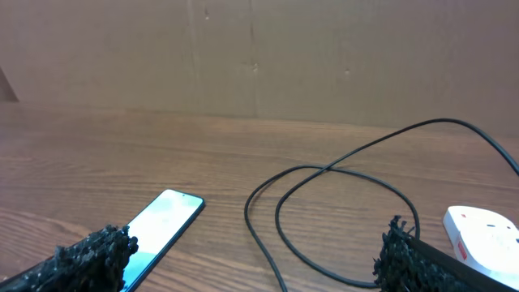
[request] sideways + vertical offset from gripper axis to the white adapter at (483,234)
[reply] Right: 21.6 centimetres / down: 11.0 centimetres
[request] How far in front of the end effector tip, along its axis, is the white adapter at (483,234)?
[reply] 12.2 centimetres
